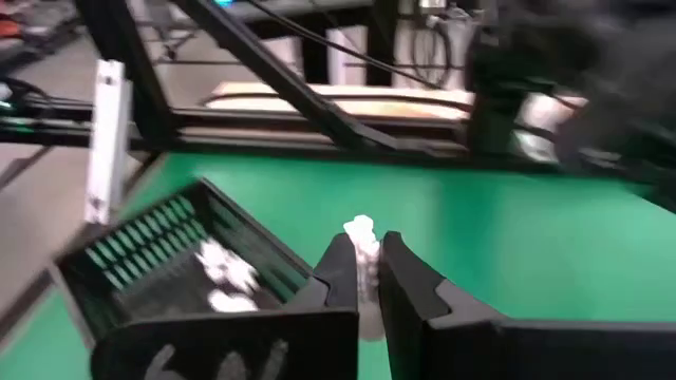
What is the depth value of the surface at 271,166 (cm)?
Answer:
It's 37 cm away.
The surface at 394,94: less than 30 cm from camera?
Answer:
no
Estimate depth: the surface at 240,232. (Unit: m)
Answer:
Maybe 0.25 m.
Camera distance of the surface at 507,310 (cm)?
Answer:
About 24 cm from the camera.
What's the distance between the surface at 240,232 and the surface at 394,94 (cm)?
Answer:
About 29 cm.
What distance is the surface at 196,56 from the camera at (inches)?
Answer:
Roughly 96 in.
